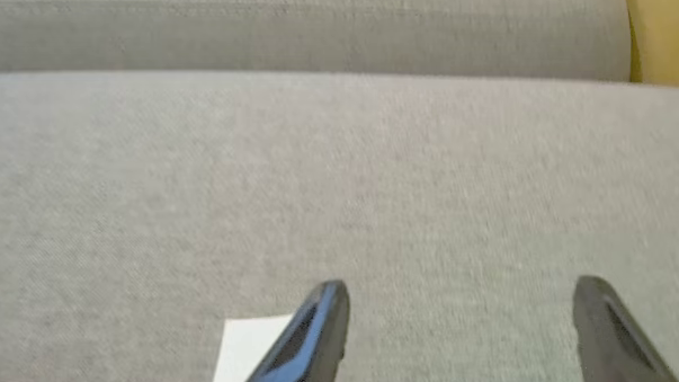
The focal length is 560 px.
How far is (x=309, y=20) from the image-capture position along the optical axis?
1.347 feet

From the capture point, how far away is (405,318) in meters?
0.189

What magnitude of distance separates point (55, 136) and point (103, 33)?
0.185 m

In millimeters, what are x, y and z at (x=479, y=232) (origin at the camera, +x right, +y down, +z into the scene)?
(55, 16, 215)

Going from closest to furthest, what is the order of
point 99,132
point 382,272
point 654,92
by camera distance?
1. point 382,272
2. point 99,132
3. point 654,92

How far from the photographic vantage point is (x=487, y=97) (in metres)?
0.291

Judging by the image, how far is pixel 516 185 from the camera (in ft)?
0.770

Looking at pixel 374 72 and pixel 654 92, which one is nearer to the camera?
pixel 654 92

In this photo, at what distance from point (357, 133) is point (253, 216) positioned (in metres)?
0.068

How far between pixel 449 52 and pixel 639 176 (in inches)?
7.88

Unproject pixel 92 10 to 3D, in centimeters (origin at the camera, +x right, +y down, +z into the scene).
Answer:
(-16.4, -12.1, 42.9)

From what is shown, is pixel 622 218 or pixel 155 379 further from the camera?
pixel 622 218

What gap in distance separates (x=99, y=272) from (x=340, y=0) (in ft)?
0.879

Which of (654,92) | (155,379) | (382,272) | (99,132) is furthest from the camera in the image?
(654,92)

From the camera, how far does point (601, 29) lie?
1.347 ft

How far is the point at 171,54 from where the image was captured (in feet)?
1.406

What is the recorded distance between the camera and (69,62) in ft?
1.443

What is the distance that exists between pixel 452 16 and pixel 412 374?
297 mm

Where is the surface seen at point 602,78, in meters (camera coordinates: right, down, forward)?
(0.208, -0.091, 0.421)

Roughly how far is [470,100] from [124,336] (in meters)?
0.192

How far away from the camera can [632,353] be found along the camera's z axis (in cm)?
8.0

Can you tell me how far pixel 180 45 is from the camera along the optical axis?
1.398ft

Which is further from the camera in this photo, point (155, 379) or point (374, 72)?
point (374, 72)
